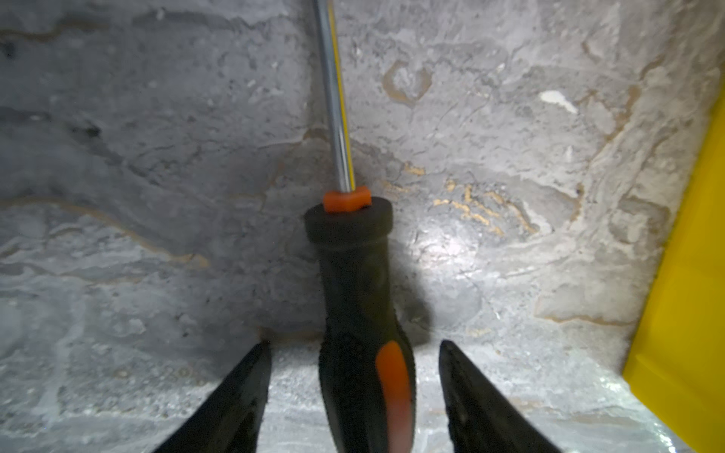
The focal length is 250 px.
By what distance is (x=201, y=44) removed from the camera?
0.067 m

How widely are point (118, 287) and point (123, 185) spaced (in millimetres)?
33

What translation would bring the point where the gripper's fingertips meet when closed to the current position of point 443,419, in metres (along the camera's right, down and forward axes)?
(0.039, 0.035, 0.020)

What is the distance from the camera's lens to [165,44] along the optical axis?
0.066m

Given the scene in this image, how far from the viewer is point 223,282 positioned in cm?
8.6

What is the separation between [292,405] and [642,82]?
0.539 feet

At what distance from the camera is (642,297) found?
0.348 ft

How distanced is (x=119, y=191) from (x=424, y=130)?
93 millimetres

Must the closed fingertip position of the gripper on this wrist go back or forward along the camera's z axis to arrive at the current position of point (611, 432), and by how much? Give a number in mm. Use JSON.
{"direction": "forward", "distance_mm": 36}

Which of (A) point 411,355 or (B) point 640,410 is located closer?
(A) point 411,355

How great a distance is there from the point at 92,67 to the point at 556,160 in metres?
0.139

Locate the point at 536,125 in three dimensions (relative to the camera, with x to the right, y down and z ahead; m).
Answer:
(0.057, -0.027, 0.081)

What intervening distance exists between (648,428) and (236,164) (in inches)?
9.01

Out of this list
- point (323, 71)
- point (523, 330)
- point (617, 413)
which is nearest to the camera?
point (323, 71)

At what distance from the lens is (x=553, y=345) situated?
109 millimetres

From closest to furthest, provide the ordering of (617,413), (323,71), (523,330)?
(323,71)
(523,330)
(617,413)

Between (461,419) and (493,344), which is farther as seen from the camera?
(493,344)

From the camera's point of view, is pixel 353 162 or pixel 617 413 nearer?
pixel 353 162

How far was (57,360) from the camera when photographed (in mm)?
88

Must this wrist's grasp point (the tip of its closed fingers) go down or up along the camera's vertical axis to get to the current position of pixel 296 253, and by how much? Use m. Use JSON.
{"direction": "up", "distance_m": 0.039}

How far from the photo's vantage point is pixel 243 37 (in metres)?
0.068

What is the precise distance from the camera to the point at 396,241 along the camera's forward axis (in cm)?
8.8

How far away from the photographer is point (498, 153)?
0.271 feet

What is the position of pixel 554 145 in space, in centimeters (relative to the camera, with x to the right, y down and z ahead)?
(6.5, -2.2, 8.4)

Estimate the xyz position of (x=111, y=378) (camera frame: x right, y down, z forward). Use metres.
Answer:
(-0.089, 0.055, 0.091)

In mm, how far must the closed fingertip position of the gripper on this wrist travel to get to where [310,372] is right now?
20
